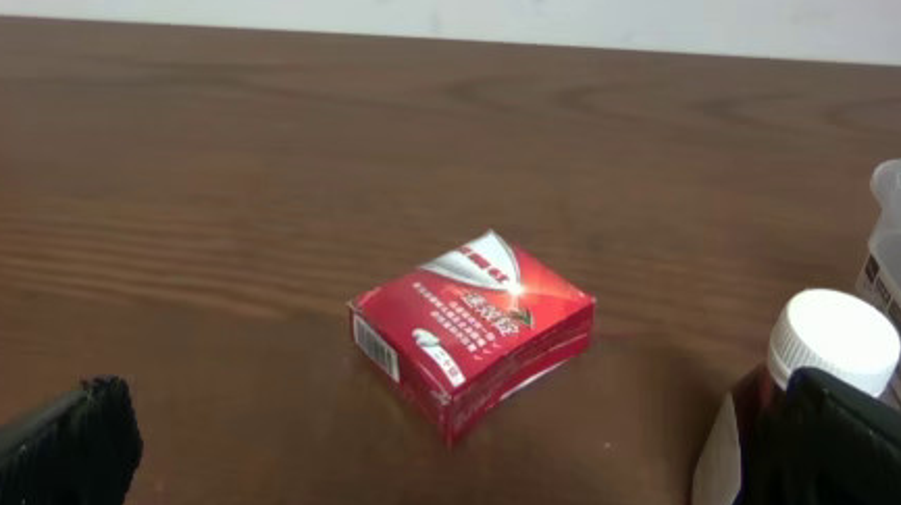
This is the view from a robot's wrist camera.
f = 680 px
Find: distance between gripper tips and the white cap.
5.5 in
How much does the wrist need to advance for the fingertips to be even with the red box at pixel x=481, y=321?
6.1 in
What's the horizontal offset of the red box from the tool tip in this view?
0.7 in right
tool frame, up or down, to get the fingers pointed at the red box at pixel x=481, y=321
down
